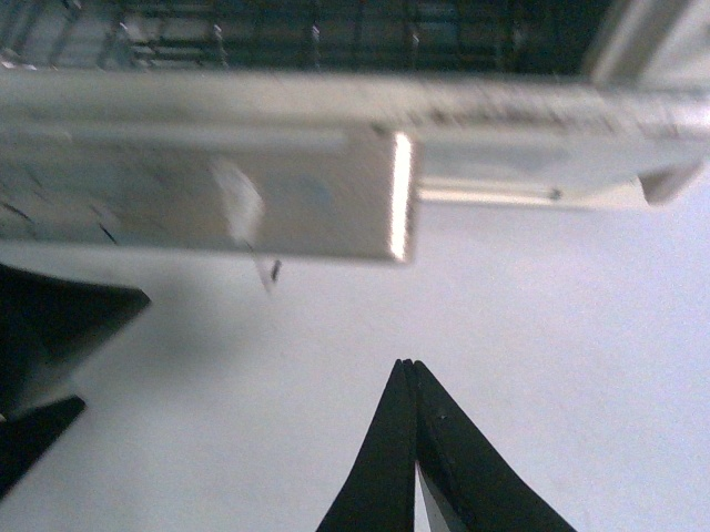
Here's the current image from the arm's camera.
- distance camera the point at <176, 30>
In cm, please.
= 28.4
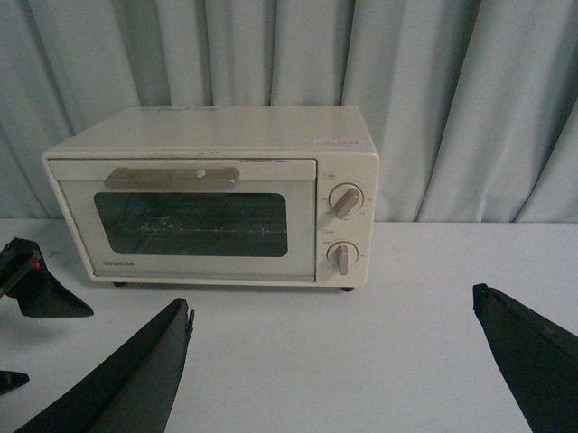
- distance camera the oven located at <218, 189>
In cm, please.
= 35.9
